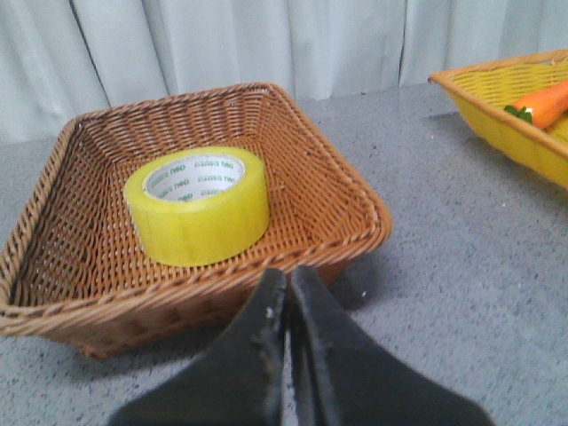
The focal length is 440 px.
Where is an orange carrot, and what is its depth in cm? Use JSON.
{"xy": [545, 104], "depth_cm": 45.5}
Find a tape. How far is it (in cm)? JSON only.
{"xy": [198, 201], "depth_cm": 31.3}
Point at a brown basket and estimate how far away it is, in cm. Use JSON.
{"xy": [80, 286], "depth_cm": 31.8}
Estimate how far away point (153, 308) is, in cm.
23.7
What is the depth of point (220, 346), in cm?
7.1
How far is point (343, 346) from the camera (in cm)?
7.3
